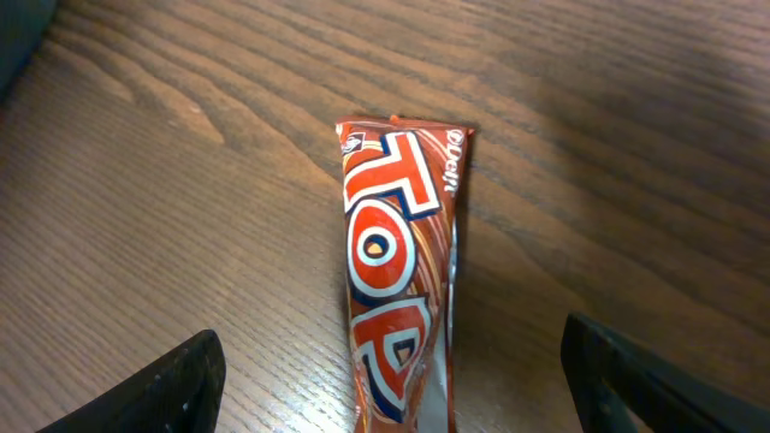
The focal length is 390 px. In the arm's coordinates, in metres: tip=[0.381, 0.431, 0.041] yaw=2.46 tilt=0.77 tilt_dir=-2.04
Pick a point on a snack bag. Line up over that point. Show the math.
Snack bag: at (402, 154)
Going straight down, the gripper lands at: (394, 355)
Gap right in the picture ≈ 0.003 m
Gap up in the picture ≈ 0.065 m
Picture right, in the arm's axes = (cos(yaw), sin(yaw)) = (cos(2.46), sin(2.46)) = (-0.777, 0.630)
Picture up, in the arm's axes = (-sin(yaw), cos(yaw)) = (-0.630, -0.777)
Move = gap right × picture right + gap up × picture up = 0.003 × (-0.777, 0.630) + 0.065 × (-0.630, -0.777) = (-0.043, -0.049) m
Target = tip + move = (0.381, 0.431) + (-0.043, -0.049) = (0.338, 0.382) m
Length of the move = √((-0.043)² + (-0.049)²) = 0.065 m
Lined up already (within 0.02 m)? 0.065 ≥ 0.02, so no
